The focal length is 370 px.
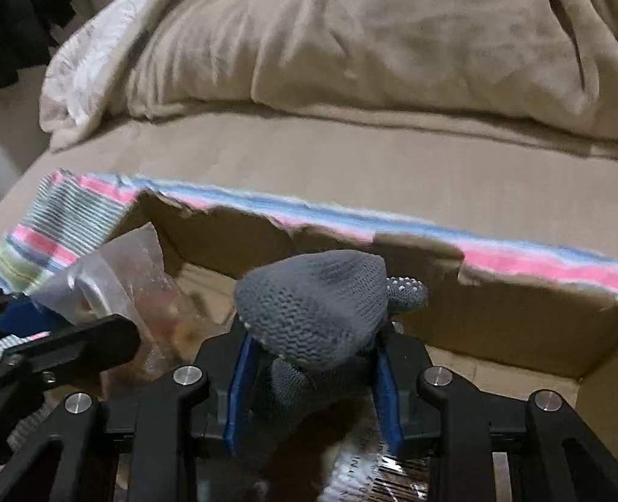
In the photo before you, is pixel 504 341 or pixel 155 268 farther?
pixel 155 268

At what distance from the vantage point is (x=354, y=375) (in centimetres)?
10.9

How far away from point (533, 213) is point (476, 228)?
4.8 centimetres

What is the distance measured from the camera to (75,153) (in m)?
0.51

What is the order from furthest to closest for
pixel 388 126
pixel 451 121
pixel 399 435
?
pixel 388 126
pixel 451 121
pixel 399 435

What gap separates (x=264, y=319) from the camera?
0.10 m

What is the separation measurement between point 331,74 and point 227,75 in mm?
131

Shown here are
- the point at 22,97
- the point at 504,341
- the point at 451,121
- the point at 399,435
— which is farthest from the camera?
the point at 22,97

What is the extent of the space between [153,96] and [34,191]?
0.870ft

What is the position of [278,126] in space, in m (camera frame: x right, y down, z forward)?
(-0.034, -0.134, 0.385)

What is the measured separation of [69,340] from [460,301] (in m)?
0.14

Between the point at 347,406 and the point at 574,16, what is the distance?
0.32 m

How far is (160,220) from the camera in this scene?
21.3cm

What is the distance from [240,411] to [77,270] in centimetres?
10.4

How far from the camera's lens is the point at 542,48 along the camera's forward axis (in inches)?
8.65

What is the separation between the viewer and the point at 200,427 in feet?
0.24

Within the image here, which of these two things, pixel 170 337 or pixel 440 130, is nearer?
pixel 170 337

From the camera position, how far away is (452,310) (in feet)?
0.46

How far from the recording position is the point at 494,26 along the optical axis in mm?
231

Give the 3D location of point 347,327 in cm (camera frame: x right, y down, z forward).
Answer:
(1.0, 2.0, 9.6)

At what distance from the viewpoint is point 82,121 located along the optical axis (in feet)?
1.76

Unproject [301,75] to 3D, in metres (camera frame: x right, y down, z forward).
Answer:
(-0.007, -0.173, 0.341)

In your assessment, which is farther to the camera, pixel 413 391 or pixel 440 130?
pixel 440 130
